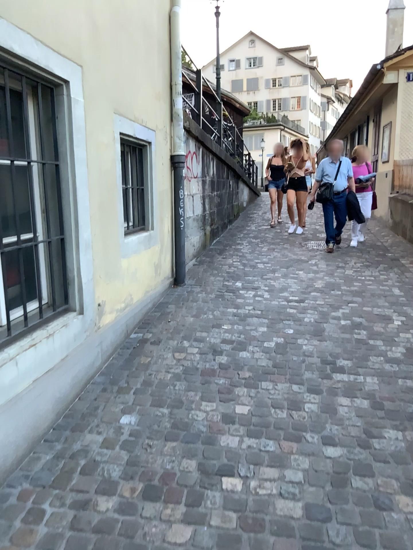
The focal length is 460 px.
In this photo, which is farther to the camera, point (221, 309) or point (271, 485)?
point (221, 309)

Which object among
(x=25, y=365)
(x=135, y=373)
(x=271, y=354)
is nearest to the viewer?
(x=25, y=365)

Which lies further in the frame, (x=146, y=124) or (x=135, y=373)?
(x=146, y=124)

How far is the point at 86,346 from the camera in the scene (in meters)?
2.83

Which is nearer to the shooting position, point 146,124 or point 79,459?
point 79,459

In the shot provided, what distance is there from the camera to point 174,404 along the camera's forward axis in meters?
2.57

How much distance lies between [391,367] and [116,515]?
2.04m

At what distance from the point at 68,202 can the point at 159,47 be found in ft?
7.38

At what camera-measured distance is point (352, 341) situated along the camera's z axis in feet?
11.3

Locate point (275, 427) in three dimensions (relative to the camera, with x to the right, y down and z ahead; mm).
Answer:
(357, 813, 2346)

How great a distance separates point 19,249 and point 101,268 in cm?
67

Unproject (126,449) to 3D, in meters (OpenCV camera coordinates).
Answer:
(-0.37, 0.85, 2.17)

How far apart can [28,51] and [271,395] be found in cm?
220

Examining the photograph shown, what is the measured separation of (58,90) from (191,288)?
264cm

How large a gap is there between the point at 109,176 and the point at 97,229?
0.44m

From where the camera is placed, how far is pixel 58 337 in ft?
8.20

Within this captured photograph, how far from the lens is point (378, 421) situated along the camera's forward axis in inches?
94.9

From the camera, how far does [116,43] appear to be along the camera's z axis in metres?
3.20

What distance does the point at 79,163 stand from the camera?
2707mm

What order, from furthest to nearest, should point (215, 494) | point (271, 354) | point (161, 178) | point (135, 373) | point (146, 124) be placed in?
point (161, 178), point (146, 124), point (271, 354), point (135, 373), point (215, 494)

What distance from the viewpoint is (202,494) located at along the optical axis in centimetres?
188

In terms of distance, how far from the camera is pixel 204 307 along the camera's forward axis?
4215 millimetres

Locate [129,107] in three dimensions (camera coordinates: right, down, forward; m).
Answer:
(-0.58, -1.24, 3.50)
